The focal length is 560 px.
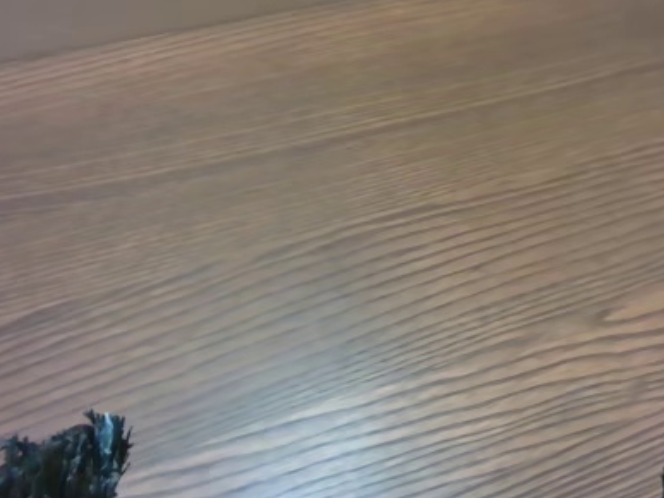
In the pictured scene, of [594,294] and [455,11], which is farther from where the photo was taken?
[455,11]

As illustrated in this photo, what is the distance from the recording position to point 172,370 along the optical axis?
36.2 centimetres

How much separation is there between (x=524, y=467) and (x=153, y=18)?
1.564 feet

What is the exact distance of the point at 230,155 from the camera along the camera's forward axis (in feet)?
1.481

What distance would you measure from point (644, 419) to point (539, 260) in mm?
124

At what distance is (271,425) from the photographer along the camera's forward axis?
339mm

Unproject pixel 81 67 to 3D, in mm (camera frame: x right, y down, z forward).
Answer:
(-216, -158, 512)

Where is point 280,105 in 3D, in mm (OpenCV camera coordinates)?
(-42, -121, 478)

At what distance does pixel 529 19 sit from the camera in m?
0.525

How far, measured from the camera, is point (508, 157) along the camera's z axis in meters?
0.437

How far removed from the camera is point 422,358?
1.161 feet

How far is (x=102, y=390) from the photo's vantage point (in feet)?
1.174

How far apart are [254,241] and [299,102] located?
0.141 metres

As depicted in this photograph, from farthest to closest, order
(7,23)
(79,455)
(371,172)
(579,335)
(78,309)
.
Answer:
(7,23) → (371,172) → (78,309) → (579,335) → (79,455)

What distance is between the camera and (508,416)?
0.331 m

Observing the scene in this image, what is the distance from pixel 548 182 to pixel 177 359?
0.298 meters

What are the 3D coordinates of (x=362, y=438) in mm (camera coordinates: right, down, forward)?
(19, 113, 331)

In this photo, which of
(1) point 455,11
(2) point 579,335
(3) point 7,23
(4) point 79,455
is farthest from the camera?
(1) point 455,11

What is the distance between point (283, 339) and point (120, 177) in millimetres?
189

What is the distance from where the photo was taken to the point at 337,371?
1.159 feet

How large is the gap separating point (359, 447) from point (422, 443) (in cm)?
3.8

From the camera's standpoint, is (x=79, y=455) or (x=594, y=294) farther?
(x=594, y=294)

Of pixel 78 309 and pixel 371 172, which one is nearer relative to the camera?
pixel 78 309
